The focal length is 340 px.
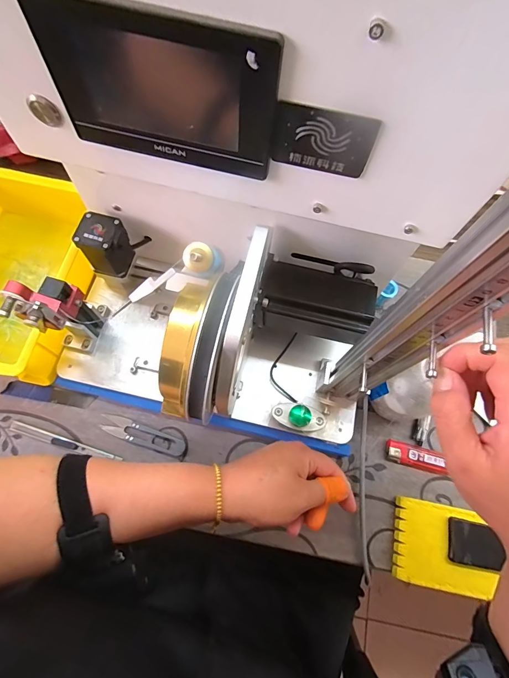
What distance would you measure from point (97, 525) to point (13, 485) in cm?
6.9

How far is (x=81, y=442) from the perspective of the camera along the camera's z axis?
15.72 inches

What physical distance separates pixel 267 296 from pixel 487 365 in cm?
18.9

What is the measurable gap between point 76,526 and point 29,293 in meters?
0.200

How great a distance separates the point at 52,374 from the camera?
16.23 inches

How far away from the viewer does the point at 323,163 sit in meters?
0.224

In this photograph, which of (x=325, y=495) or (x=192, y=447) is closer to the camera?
(x=325, y=495)

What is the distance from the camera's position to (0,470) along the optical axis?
0.265 meters

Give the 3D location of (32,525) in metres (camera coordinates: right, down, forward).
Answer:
(-0.161, 0.135, 0.250)

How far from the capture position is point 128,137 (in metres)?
0.236

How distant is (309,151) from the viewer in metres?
0.219

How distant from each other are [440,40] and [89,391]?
1.397 ft

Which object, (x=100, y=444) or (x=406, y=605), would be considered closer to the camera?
(x=100, y=444)

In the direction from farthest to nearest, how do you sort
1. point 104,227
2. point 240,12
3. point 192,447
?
point 192,447 > point 104,227 > point 240,12

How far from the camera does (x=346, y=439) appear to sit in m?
0.390

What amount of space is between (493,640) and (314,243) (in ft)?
1.151

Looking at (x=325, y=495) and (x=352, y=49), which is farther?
(x=325, y=495)

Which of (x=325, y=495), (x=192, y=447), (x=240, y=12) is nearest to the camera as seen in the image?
(x=240, y=12)

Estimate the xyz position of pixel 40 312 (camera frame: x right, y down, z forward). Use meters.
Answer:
(-0.186, -0.023, 0.299)

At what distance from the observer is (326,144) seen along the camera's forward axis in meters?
0.210

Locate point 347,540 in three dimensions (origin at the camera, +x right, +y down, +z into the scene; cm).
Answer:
(10.3, 22.2, 37.9)

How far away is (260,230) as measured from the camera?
253 millimetres

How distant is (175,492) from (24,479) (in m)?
0.115
